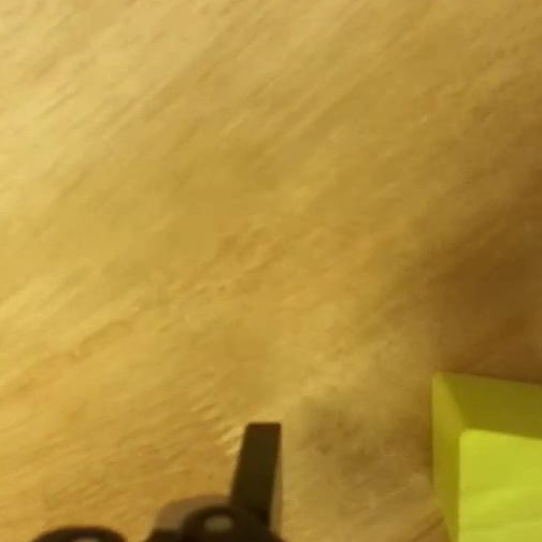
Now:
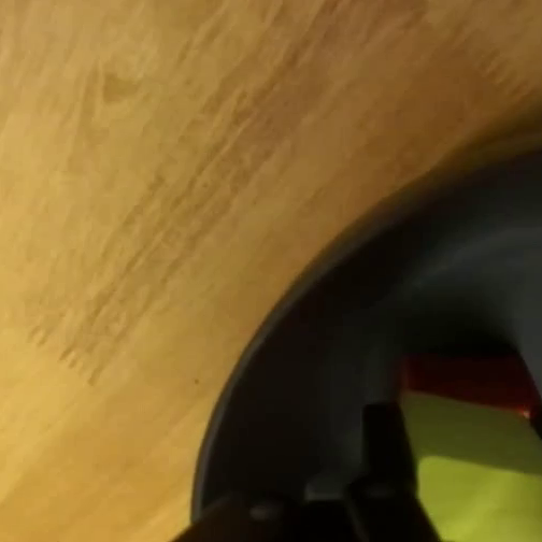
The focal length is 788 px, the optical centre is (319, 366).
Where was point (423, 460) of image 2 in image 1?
moved
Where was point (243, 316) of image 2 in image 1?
out of view
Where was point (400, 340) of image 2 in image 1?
out of view
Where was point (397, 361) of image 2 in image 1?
out of view
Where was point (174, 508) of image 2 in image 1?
out of view
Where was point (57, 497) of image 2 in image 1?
out of view
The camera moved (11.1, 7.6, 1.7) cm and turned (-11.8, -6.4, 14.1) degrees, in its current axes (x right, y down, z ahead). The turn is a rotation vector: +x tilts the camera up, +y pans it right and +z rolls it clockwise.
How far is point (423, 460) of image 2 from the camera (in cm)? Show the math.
In image 1: it moved, so can't triangulate
Depth by eye ≈ 14.3 cm
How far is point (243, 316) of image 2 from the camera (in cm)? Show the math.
In image 1: out of view, so can't triangulate
Depth by eye ≈ 21.2 cm
